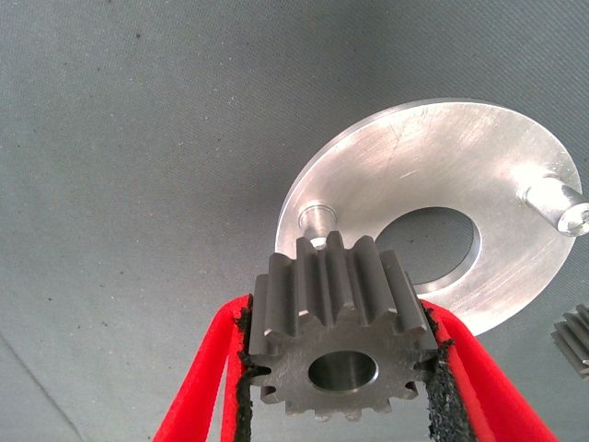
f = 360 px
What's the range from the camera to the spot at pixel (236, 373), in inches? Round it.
about 3 inches

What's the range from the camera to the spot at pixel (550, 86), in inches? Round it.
about 5 inches

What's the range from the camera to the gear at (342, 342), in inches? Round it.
about 3 inches

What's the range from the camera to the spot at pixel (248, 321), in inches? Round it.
about 3 inches

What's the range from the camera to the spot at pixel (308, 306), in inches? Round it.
about 3 inches

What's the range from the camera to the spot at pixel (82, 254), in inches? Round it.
about 7 inches

